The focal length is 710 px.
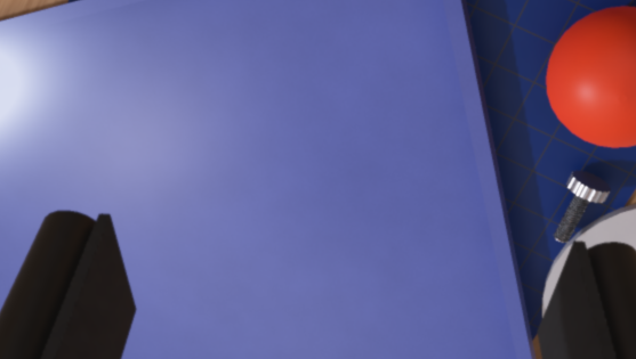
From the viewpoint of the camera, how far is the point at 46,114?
0.31m

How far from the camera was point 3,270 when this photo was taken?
0.36m

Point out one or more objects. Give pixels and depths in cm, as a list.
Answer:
- bolt [579,202]: 24.6 cm
- tray [227,184]: 29.8 cm
- ball [620,76]: 19.4 cm

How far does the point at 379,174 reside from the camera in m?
0.27

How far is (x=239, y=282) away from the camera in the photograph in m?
0.32

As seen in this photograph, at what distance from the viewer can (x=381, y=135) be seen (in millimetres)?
267

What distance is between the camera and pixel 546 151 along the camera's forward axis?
0.25 meters

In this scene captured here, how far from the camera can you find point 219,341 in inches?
13.19

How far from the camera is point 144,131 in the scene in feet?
0.98
